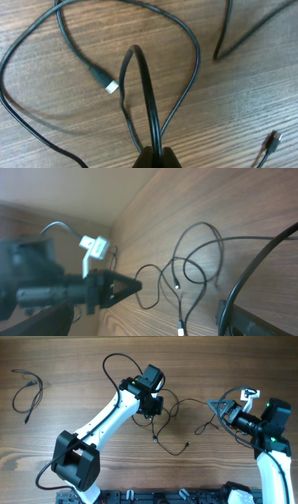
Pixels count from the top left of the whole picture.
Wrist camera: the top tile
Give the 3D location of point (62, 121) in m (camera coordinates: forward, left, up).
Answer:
(0.203, 0.075, -0.032)

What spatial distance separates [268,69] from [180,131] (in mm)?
111

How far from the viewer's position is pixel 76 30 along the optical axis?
0.183m

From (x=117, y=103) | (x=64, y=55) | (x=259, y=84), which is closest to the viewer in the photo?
(x=64, y=55)

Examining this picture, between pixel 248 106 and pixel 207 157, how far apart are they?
69 mm

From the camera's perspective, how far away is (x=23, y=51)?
0.594 feet

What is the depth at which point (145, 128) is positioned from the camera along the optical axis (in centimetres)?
21.9

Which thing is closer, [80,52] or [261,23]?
[80,52]

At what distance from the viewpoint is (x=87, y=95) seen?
200mm

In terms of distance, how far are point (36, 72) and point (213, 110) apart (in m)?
0.164

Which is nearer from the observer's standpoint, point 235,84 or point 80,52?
point 80,52

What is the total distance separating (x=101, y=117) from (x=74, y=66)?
51 mm

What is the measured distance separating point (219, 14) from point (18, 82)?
18.0cm

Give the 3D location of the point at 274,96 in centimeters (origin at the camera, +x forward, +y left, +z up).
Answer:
(23.7, -13.5, -1.4)

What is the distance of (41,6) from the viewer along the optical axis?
17.4cm

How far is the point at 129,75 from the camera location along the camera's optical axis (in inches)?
7.94

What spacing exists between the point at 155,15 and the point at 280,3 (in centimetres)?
12.3

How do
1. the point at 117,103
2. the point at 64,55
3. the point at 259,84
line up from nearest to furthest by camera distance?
the point at 64,55, the point at 117,103, the point at 259,84

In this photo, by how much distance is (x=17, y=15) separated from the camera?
173 mm

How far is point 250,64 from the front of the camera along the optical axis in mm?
221

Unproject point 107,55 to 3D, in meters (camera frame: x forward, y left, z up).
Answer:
(0.193, 0.034, 0.024)

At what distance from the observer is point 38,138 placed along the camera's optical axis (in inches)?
7.97

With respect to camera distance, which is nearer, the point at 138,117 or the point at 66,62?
the point at 66,62
